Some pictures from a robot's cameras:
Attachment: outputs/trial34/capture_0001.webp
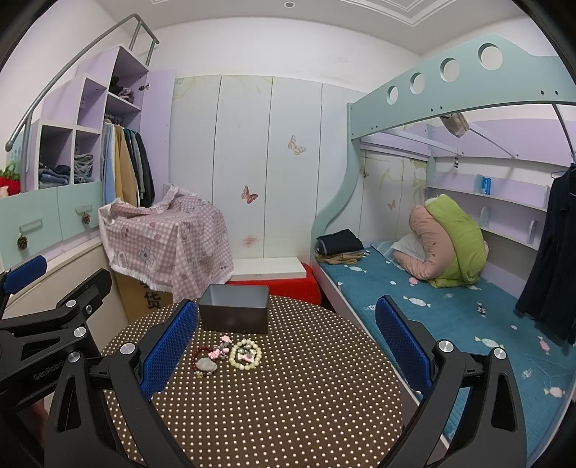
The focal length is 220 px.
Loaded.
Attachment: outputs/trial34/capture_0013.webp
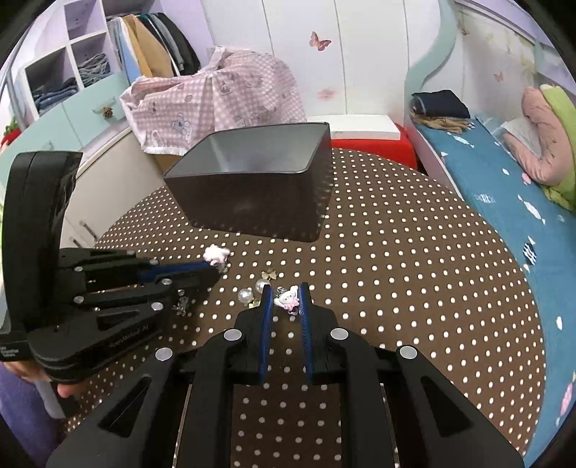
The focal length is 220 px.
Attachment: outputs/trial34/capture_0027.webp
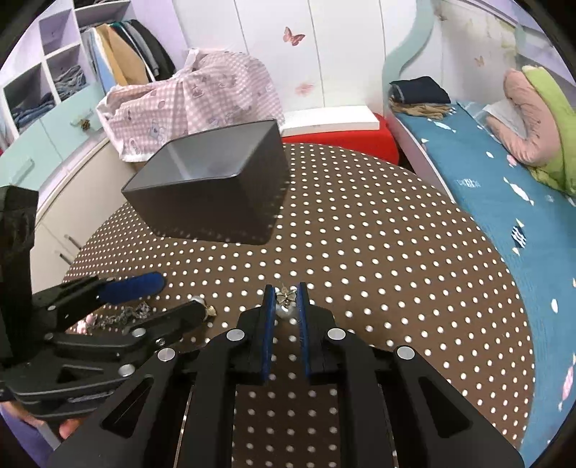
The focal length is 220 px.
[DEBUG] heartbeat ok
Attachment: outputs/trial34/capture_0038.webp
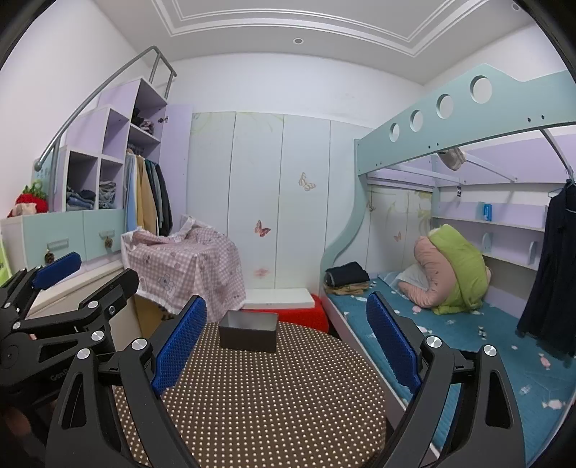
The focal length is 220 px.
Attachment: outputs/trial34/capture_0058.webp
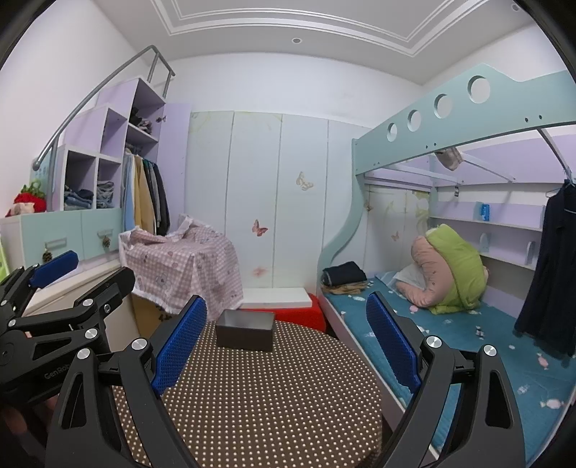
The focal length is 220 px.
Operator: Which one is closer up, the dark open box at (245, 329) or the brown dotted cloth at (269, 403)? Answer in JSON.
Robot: {"result": "brown dotted cloth"}
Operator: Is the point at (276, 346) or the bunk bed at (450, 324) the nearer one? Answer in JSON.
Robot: {"result": "point at (276, 346)"}
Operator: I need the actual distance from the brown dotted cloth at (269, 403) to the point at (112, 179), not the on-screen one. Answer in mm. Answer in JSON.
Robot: {"result_mm": 1416}
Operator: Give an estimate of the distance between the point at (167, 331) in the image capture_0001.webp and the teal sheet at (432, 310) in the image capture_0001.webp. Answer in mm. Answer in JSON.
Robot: {"result_mm": 1232}
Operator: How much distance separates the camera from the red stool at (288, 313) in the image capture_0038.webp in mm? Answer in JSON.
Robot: {"result_mm": 1509}
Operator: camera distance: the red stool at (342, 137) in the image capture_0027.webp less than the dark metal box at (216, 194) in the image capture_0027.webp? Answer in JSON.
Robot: {"result": false}
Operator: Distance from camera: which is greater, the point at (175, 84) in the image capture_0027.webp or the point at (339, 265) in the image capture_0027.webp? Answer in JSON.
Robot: {"result": "point at (175, 84) in the image capture_0027.webp"}
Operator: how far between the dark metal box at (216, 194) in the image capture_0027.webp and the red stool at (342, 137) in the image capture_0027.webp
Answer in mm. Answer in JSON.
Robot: {"result_mm": 1055}
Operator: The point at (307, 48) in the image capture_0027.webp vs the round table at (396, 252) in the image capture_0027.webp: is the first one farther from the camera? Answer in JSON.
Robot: {"result": true}
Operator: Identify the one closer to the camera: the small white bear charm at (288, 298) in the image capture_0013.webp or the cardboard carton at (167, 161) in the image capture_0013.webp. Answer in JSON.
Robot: {"result": "small white bear charm"}
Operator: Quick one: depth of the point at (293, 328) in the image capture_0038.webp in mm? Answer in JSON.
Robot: {"result_mm": 625}
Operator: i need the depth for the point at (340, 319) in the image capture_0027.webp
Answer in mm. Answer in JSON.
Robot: {"result_mm": 130}
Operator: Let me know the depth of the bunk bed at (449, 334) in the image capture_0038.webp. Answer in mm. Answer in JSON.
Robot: {"result_mm": 901}
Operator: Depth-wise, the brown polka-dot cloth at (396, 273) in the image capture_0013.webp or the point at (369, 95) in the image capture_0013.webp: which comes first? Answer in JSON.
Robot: {"result": "brown polka-dot cloth at (396, 273) in the image capture_0013.webp"}
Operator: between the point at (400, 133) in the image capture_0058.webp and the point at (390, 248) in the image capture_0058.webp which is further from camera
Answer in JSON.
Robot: {"result": "point at (390, 248) in the image capture_0058.webp"}
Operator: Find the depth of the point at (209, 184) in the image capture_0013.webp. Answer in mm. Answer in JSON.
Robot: {"result_mm": 169}
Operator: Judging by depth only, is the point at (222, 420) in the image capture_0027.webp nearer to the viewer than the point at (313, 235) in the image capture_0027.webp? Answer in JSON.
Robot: {"result": true}
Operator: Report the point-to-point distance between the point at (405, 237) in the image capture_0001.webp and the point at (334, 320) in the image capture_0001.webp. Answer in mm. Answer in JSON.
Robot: {"result_mm": 1315}
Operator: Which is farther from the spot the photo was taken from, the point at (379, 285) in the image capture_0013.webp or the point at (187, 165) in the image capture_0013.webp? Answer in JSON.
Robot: {"result": "point at (187, 165) in the image capture_0013.webp"}
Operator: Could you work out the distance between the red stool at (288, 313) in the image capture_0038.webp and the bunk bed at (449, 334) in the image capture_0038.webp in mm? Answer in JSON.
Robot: {"result_mm": 1079}
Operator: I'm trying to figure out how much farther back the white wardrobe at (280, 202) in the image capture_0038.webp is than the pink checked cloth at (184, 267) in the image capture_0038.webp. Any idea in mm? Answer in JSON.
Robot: {"result_mm": 780}
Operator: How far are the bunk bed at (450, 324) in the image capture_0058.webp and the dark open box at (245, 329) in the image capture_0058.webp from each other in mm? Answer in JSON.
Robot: {"result_mm": 1253}
